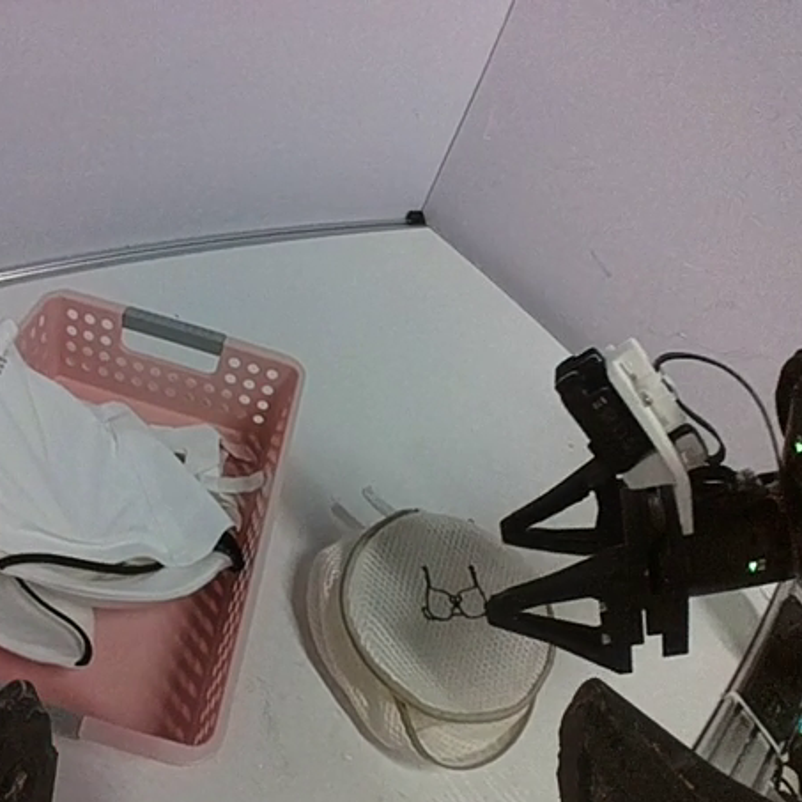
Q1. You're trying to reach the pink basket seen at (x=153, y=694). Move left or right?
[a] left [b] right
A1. a

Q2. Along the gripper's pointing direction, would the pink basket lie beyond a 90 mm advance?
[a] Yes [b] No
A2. a

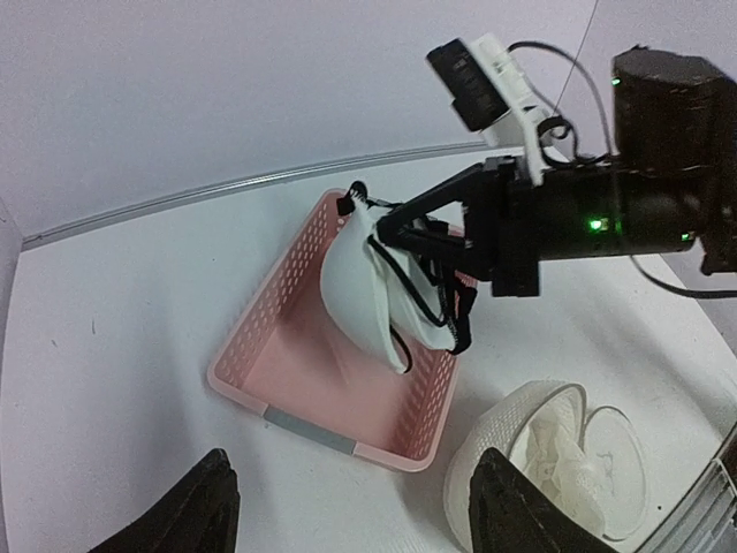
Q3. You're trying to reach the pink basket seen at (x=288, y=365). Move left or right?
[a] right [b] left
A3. b

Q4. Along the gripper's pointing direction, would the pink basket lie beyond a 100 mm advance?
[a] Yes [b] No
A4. a

